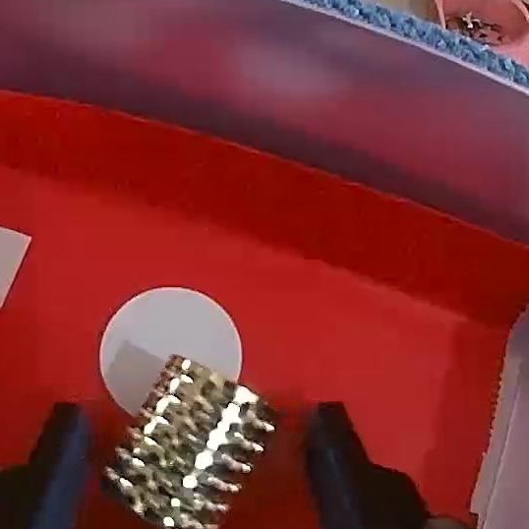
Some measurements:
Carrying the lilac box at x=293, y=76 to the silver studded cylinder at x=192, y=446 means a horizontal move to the left in the frame.
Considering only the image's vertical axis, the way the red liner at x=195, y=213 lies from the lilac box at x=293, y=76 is down.
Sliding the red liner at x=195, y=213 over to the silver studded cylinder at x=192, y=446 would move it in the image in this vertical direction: down.
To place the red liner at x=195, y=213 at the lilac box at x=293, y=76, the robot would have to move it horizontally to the right in the image.
